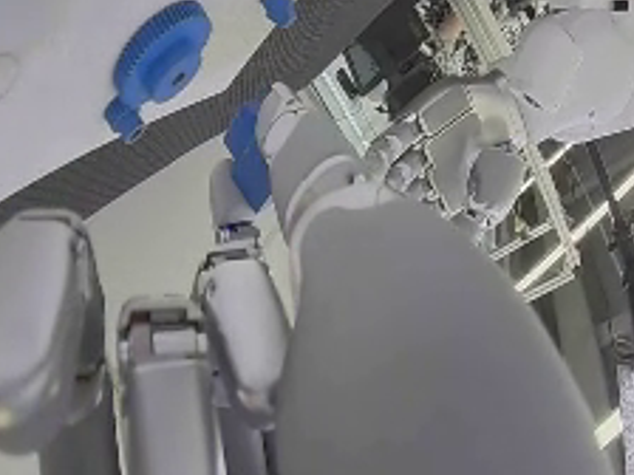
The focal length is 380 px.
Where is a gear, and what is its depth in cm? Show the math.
Location: (162, 49)
Edges: (127, 107), (199, 5)
Size in pixels = √((199 − 127)² + (107 − 5)²) = 125 px
True size ≈ 6.0 cm
Distance from the camera = focal length × true size ÷ size in pixels = 380 × 6.0 ÷ 125 = 18.2 cm
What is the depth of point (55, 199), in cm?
23.9
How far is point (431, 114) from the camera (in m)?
0.269
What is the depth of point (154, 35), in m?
0.166
